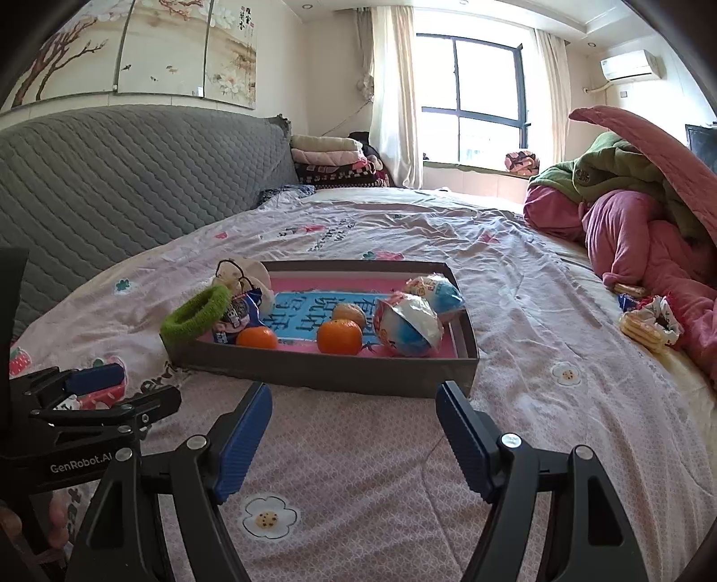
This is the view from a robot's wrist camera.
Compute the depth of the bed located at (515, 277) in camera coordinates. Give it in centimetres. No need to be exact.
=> approximately 40 cm
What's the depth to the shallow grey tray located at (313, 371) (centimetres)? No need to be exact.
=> approximately 21 cm
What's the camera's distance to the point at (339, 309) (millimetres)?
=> approximately 267 mm
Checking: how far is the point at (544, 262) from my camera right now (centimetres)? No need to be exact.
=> approximately 42 cm
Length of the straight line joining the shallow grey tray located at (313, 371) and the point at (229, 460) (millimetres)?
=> approximately 140 mm
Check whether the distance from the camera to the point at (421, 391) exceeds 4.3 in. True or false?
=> true
